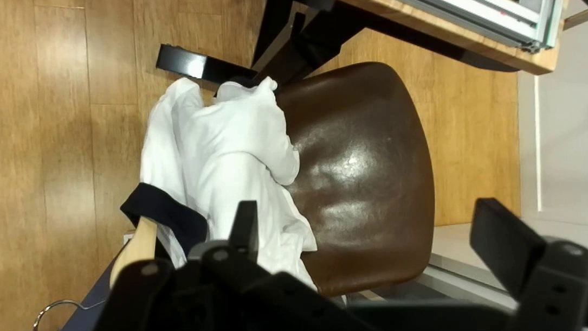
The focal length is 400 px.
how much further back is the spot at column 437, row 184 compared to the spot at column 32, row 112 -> approx. 0.419 meters
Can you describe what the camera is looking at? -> The camera looks down at a dark brown seat with a crumpled white garment lying partly over it, next to a wooden hanger with a metal hook. Part of a wood-edged table with a black leg is at the top, and the floor is wood. Black gripper parts show along the bottom edge.
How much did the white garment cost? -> I can't tell the garment's price from the photo.
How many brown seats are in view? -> Just one.
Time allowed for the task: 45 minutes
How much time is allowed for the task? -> 45 minutes
